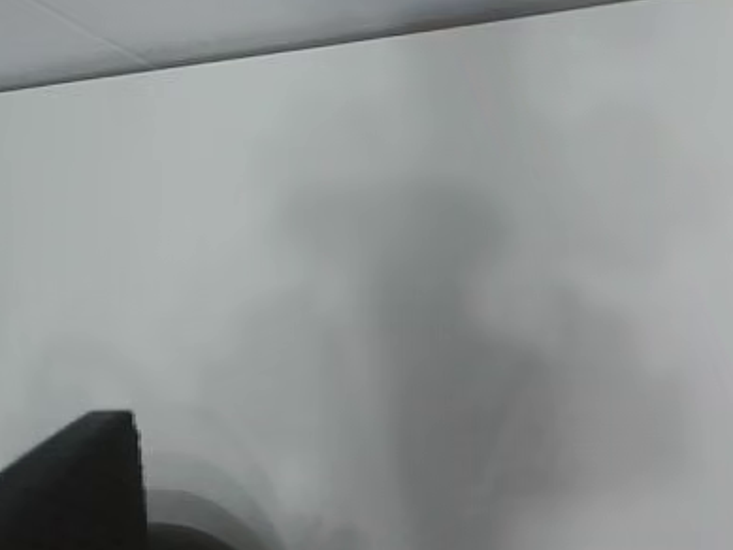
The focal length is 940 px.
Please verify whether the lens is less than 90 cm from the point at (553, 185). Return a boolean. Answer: True
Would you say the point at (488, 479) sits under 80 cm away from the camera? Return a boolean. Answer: True
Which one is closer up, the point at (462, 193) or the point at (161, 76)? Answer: The point at (462, 193).
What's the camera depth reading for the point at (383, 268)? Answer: Approx. 42.9 cm.
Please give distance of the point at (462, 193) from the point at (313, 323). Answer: Approx. 9.1 cm.
